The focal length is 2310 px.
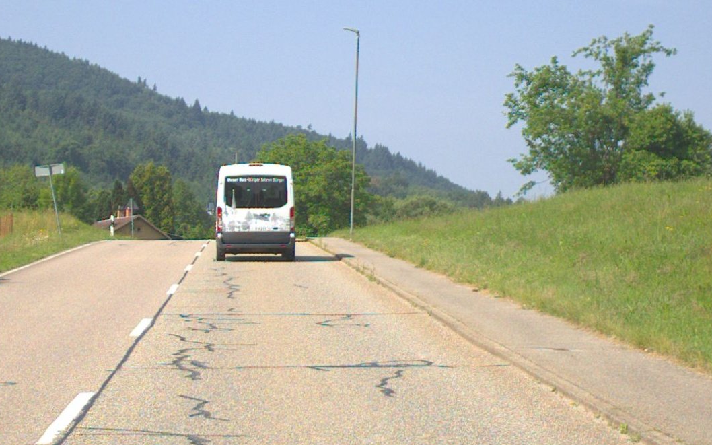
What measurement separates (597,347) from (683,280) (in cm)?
503

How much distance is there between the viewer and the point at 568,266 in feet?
120

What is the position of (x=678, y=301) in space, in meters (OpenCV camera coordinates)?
(3.75, 0.92, 26.99)

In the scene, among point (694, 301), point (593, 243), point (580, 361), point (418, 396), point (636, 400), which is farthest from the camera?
point (593, 243)

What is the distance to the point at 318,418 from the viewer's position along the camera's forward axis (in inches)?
666

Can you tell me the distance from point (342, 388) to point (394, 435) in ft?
13.3

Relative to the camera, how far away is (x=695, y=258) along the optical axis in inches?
1213

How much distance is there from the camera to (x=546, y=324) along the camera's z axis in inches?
1107

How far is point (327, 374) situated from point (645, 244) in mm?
14575

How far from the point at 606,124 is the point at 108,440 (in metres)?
66.2

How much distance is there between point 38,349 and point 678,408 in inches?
381

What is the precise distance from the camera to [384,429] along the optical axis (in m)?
16.0

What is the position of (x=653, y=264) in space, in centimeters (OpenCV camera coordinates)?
(394, 56, 3070)

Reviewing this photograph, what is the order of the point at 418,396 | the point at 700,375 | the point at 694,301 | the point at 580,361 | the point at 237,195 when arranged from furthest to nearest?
1. the point at 237,195
2. the point at 694,301
3. the point at 580,361
4. the point at 700,375
5. the point at 418,396

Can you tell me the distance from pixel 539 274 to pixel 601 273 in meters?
2.56

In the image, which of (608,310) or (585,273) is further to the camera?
(585,273)

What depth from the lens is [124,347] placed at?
981 inches

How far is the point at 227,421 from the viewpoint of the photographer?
54.1 feet

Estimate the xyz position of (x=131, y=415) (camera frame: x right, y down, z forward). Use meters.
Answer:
(-1.65, 1.41, 16.92)

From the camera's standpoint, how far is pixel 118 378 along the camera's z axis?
806 inches

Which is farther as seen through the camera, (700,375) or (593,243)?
(593,243)

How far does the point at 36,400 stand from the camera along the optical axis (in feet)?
60.0

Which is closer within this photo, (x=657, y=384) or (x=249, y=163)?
(x=657, y=384)
